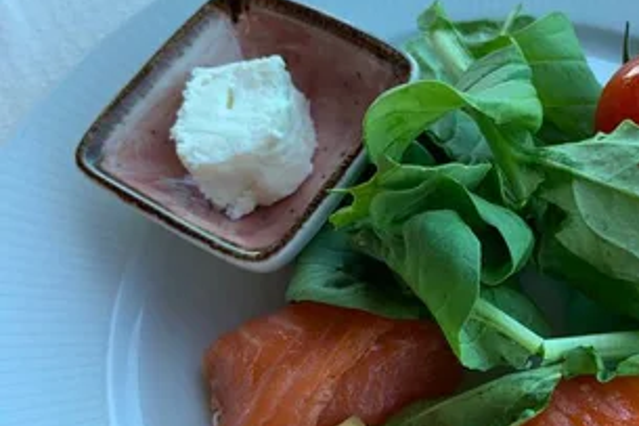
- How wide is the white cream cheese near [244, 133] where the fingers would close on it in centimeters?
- 3.2 centimetres
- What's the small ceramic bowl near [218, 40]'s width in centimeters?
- 7.1 centimetres
